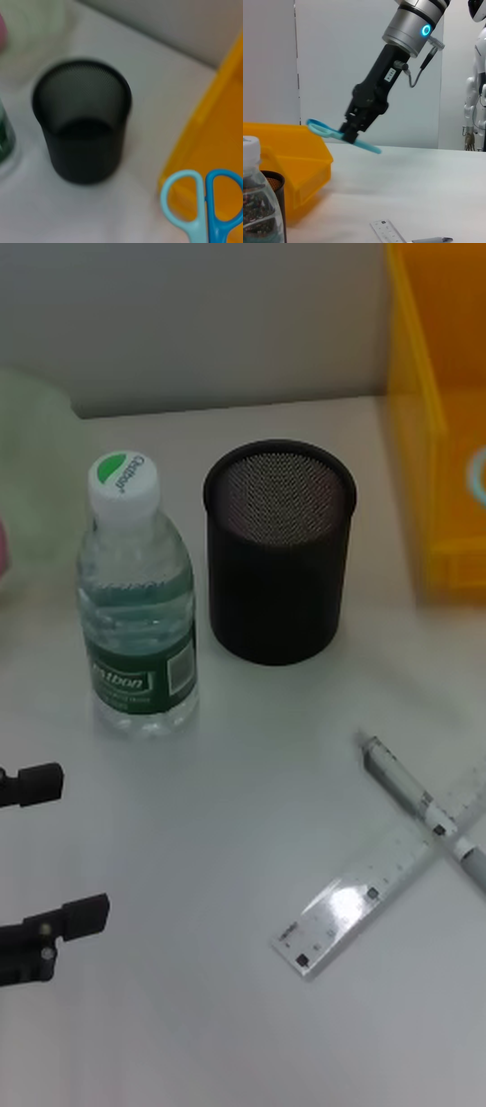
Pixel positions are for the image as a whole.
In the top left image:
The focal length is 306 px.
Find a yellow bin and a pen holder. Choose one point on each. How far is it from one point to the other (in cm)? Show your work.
Yellow bin: pixel (241, 116), depth: about 40.4 cm
Pen holder: pixel (84, 116), depth: about 34.6 cm
Offset in the image plane: about 19.7 cm
Depth offset = 40.4 - 34.6 = 5.8 cm
Distance = sqrt(offset in the image plane^2 + depth offset^2) = sqrt(19.7^2 + 5.8^2) = 20.5 cm
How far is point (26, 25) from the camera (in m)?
0.435
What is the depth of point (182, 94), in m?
0.411
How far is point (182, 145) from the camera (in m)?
0.273
